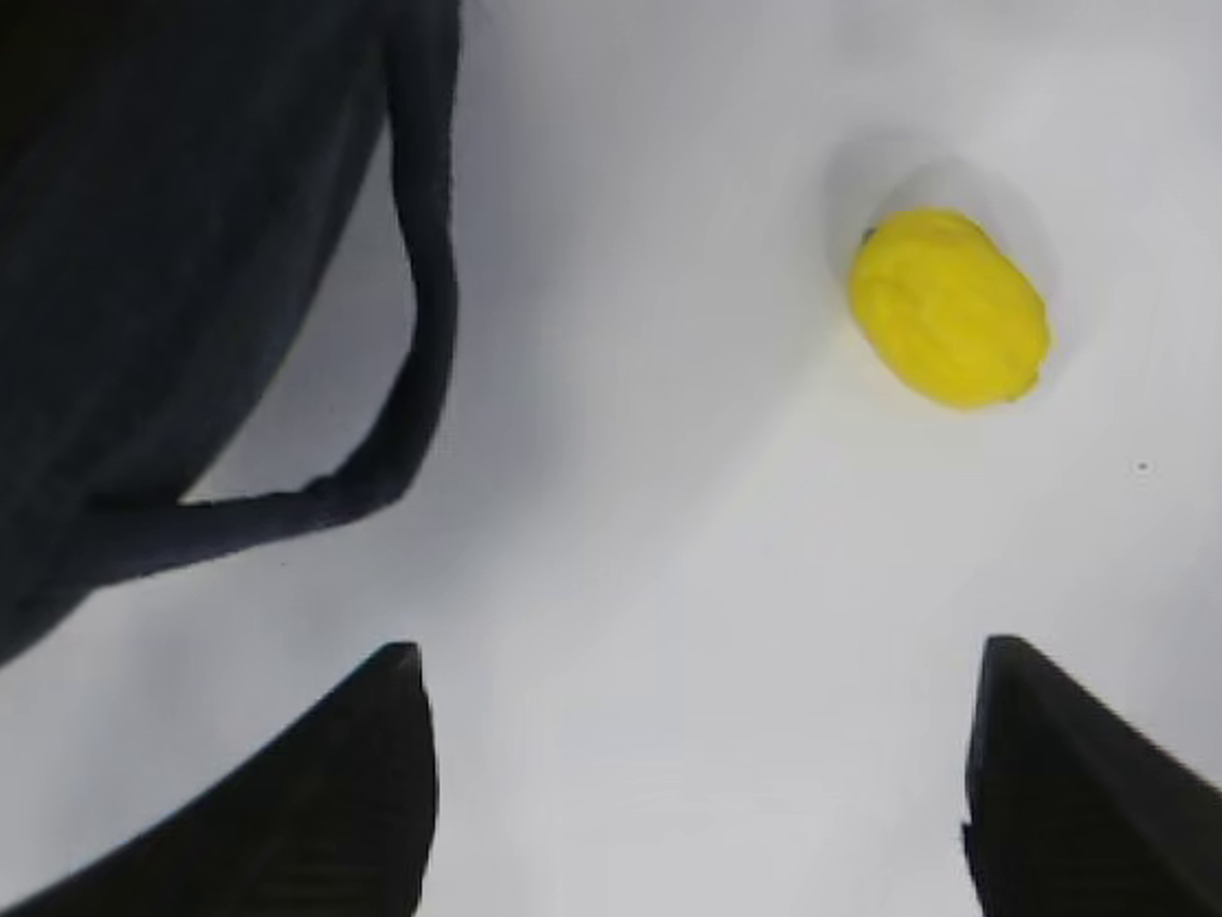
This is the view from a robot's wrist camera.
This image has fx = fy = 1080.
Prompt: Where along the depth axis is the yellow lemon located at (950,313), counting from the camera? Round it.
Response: 12in.

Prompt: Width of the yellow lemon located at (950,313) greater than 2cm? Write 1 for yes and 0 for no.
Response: 1

